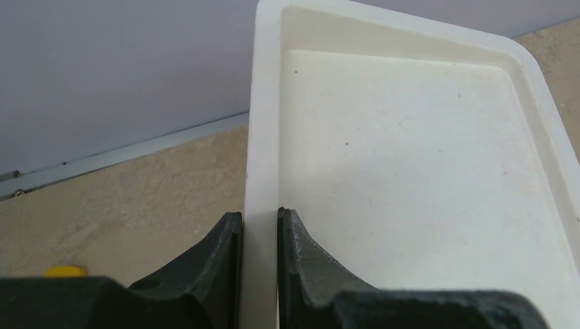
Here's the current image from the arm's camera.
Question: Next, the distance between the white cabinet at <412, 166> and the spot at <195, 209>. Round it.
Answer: 29 cm.

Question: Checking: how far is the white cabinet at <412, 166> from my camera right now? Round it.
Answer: 19 cm.

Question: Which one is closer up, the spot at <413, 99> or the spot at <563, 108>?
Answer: The spot at <413, 99>.

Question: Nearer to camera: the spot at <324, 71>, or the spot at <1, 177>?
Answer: The spot at <324, 71>.

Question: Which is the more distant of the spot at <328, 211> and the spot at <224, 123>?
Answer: The spot at <224, 123>.

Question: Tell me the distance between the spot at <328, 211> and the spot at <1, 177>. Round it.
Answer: 45 cm.

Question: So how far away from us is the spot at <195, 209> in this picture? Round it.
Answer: 41 cm.

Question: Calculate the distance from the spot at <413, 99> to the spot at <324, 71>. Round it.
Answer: 6 cm.

